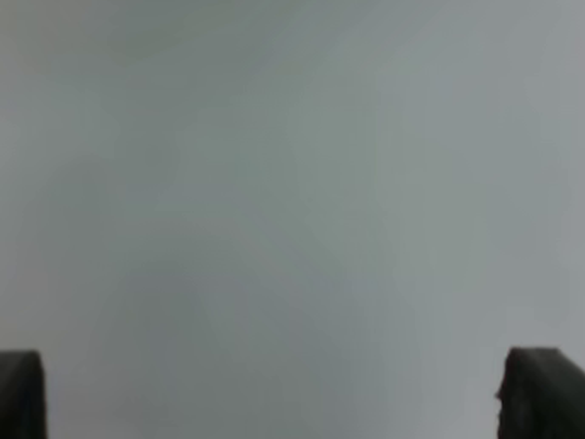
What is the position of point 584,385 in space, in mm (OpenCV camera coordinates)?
(30, 17, 109)

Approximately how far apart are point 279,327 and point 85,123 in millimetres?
98

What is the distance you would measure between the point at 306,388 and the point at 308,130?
0.289 ft

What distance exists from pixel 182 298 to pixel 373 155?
0.268 ft

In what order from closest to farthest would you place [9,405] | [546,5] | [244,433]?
[9,405], [244,433], [546,5]

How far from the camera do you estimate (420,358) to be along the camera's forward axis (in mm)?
345

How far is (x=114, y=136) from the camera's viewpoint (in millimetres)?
357

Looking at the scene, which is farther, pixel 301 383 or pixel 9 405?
pixel 301 383

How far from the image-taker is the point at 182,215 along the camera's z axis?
35.2cm

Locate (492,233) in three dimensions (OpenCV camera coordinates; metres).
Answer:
(0.067, 0.005, 0.355)

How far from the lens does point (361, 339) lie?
0.345 m

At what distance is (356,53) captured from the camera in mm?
367

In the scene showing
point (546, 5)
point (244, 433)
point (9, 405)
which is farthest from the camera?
point (546, 5)

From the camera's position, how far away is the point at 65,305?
343 mm

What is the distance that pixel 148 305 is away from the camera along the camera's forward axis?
34.4 cm

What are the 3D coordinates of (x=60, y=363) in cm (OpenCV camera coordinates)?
(-7.6, 4.7, 33.9)

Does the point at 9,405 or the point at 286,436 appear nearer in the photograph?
the point at 9,405

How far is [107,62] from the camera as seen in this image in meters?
0.363

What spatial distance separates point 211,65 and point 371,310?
0.102 meters

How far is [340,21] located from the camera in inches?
14.55

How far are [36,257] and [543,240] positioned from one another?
17.0 cm

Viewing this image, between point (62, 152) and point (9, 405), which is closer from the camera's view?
point (9, 405)
